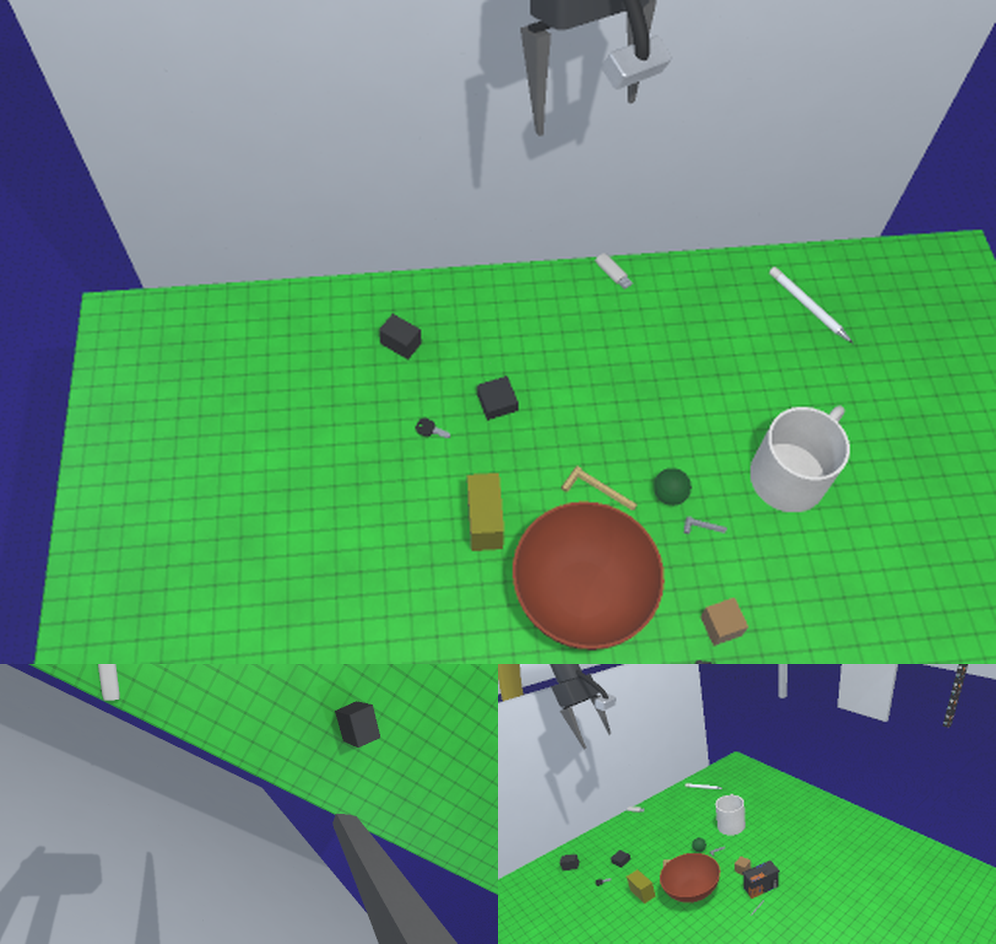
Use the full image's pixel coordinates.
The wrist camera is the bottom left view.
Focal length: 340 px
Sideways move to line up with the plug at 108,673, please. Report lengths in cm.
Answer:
left 8.2
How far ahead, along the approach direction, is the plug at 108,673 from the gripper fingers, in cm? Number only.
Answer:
24.8
